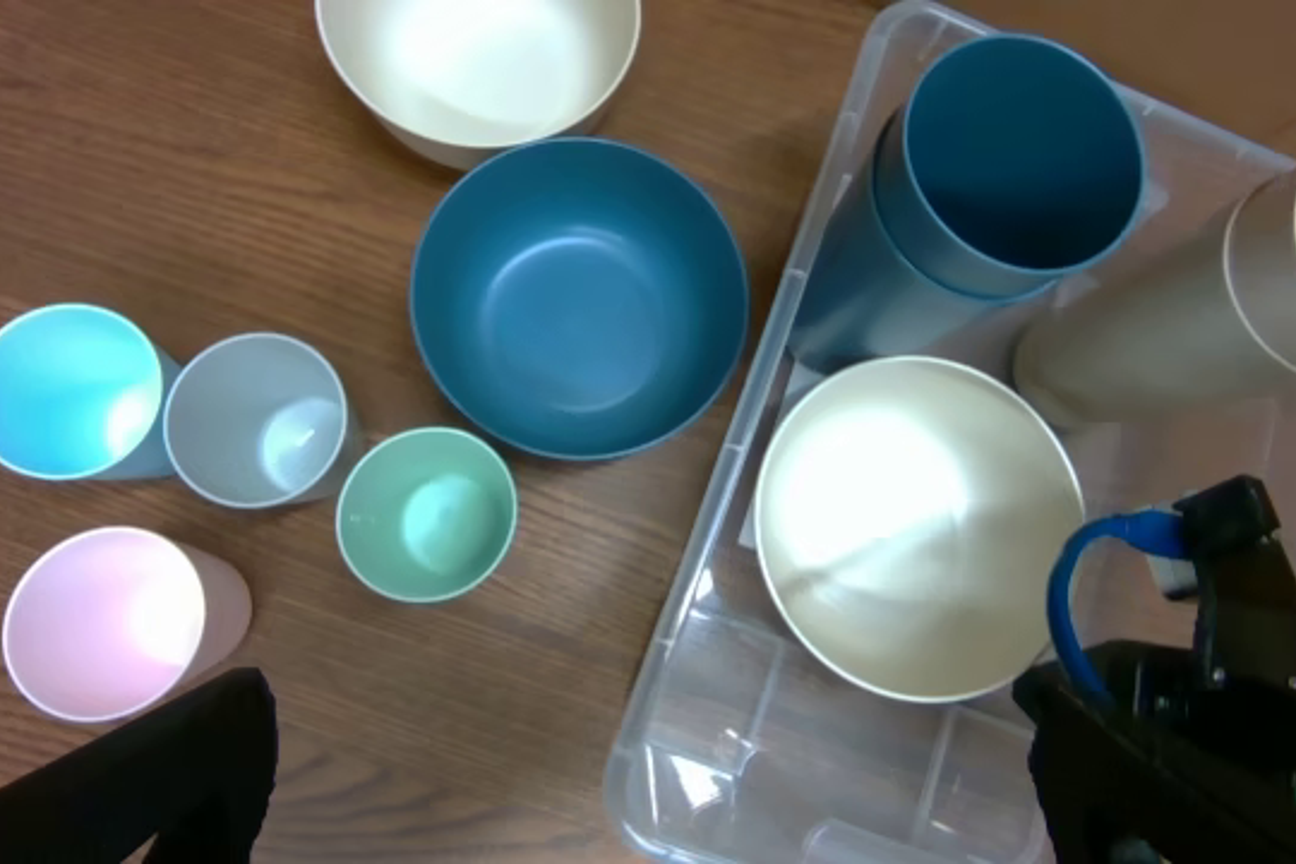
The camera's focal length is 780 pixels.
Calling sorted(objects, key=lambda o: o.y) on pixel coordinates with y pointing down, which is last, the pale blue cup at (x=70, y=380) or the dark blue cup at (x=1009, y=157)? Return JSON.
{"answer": "the pale blue cup"}
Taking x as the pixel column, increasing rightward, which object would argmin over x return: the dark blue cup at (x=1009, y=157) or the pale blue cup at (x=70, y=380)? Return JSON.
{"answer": "the pale blue cup"}
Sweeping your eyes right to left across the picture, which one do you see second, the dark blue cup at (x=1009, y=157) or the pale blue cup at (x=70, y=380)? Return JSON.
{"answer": "the pale blue cup"}
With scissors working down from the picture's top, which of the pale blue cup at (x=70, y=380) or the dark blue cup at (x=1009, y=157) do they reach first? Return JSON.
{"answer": "the dark blue cup"}
